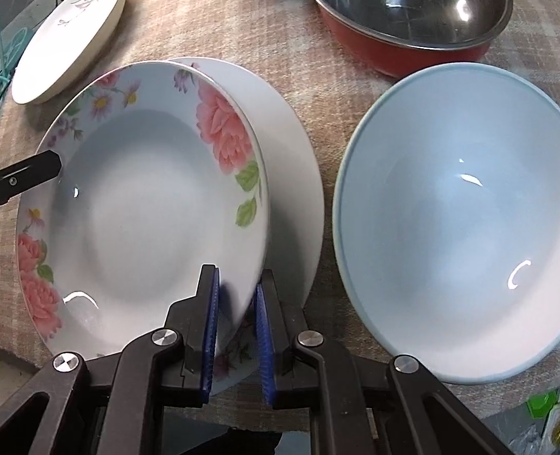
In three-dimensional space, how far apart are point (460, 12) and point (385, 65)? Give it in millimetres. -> Roughly 71 mm.
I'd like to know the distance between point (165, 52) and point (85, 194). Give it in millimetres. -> Best guess: 127 mm.
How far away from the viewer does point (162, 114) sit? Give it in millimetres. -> About 157 mm from the camera.
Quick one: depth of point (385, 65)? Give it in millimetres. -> Point (385, 65) sits about 133 mm away.
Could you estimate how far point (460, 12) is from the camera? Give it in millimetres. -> Looks like 129 mm.
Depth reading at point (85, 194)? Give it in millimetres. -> It's 179 mm away.
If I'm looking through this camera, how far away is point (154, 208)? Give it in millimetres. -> Estimated at 166 mm.
